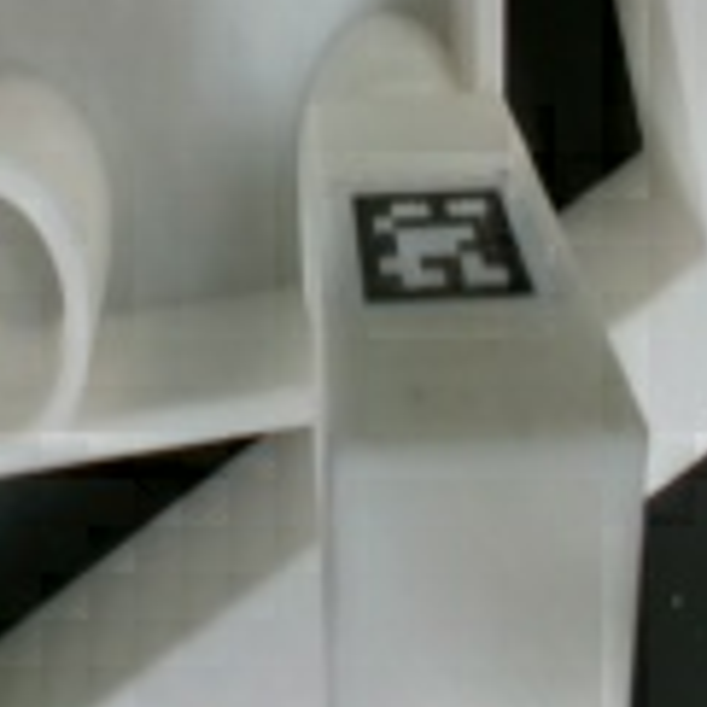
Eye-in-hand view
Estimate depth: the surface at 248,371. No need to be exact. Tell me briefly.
Approximately 16 cm.
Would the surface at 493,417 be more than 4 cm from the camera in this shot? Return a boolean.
true
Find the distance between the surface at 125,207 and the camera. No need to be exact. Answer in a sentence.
The camera is 17 cm from the surface at 125,207.
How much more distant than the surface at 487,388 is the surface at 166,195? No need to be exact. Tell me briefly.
Roughly 8 cm.
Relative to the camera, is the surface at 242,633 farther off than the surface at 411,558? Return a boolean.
true
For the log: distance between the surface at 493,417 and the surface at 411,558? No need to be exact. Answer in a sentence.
It's about 1 cm.
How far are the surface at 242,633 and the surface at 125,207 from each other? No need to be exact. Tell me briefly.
Close to 5 cm.
